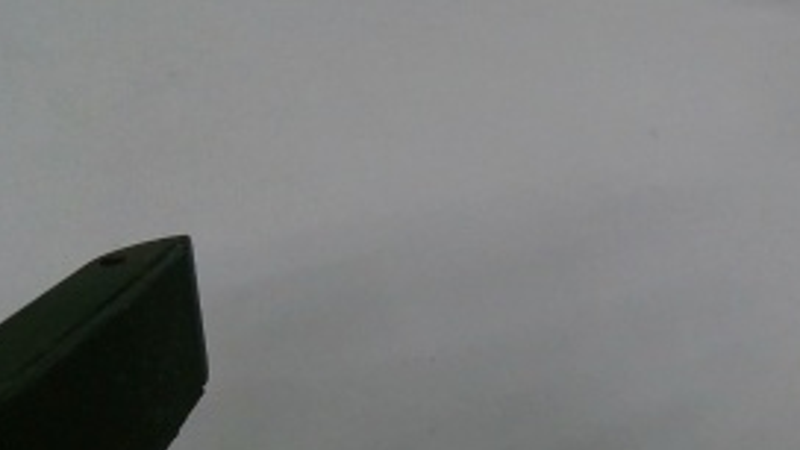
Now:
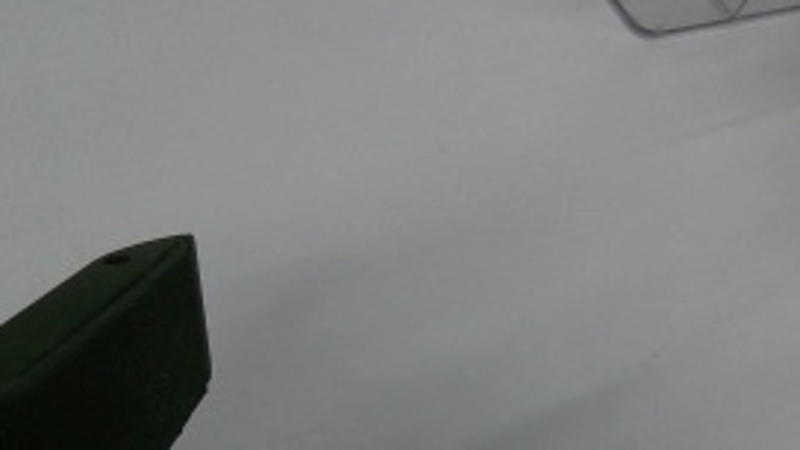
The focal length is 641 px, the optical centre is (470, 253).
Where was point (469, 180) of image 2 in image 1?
[682, 166]
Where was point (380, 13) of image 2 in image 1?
[589, 0]
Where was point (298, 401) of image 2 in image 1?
[526, 364]
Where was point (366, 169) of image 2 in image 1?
[582, 148]
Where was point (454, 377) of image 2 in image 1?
[675, 357]
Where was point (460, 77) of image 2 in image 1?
[669, 65]
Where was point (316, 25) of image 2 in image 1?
[529, 10]
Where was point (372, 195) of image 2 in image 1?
[589, 174]
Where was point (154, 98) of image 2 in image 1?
[385, 72]
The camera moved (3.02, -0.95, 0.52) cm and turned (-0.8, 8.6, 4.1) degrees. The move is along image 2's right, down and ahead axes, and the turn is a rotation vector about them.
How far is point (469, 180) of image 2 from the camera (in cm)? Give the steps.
Match in image 1: (682, 166)
Lens distortion: small
With the camera's turn undone = (682, 166) rotated by (0.8, -8.6, -4.1) degrees = (573, 149)
Disparity in x = 573 - 469 = 104 px
Pixels from centre = 573 - 470 = 103 px
Depth = (focal length × move right - pixels from centre × move ahead) / disparity = (641 × 3.02 - 103 × 0.52) / 104 = (1935.82 - 53.56) / 104 = 1882.26 / 104 = 18.1 cm
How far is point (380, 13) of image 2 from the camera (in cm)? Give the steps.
Match in image 1: (589, 0)
Lens distortion: small
With the camera's turn undone = (589, 0) rotated by (0.8, -8.6, -4.1) degrees = (473, -11)
Disparity in x = 473 - 380 = 93 px
Pixels from centre = 473 - 470 = 3 px
Depth = (focal length × move right - pixels from centre × move ahead) / disparity = (641 × 3.02 - 3 × 0.52) / 93 = (1935.82 - 1.56) / 93 = 1934.26 / 93 = 20.8 cm
